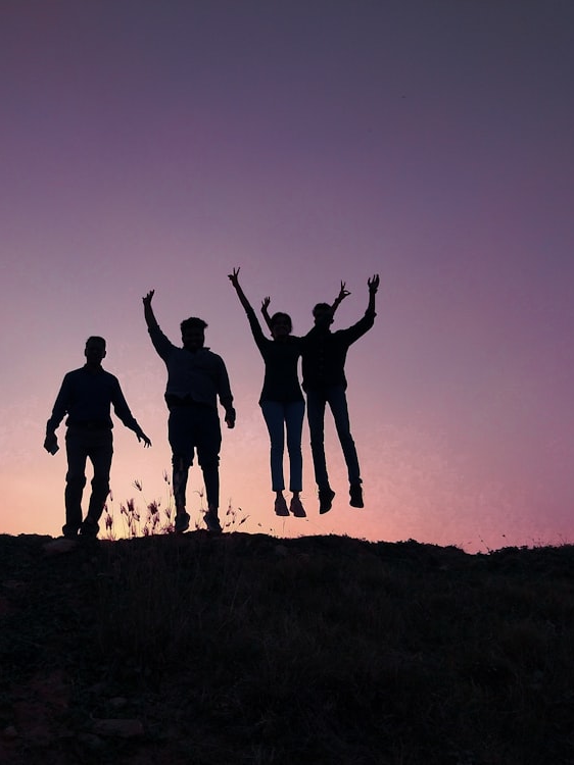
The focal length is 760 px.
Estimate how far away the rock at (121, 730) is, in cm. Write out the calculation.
Edges: (91, 728), (145, 730)
Actual span: about 34.5 cm
Apparent span = sqrt((145 - 91)^2 + (730 - 728)^2) = 54 px
Distance from the camera = focal length * actual span / apparent span = 760 * 34.5 / 54 = 485.6 cm
